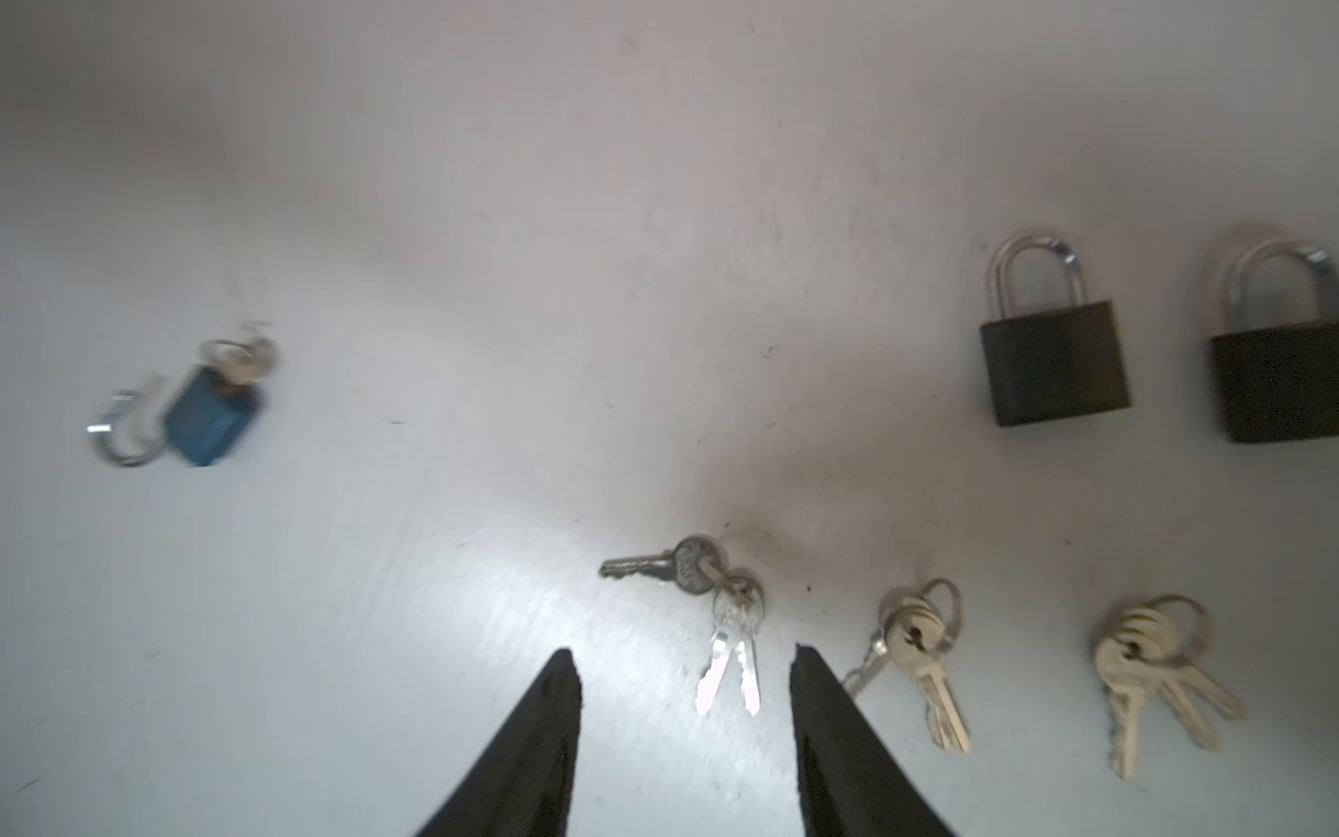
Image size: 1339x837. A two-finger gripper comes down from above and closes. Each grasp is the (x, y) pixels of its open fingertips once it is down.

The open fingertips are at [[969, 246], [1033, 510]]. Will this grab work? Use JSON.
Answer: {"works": true}

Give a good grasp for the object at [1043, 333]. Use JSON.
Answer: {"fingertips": [[946, 384], [1145, 349]]}

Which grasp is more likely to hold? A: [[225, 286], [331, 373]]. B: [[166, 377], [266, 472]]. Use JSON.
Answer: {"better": "B", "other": "misses"}

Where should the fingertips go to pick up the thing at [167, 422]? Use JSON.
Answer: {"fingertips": [[183, 369], [263, 456]]}

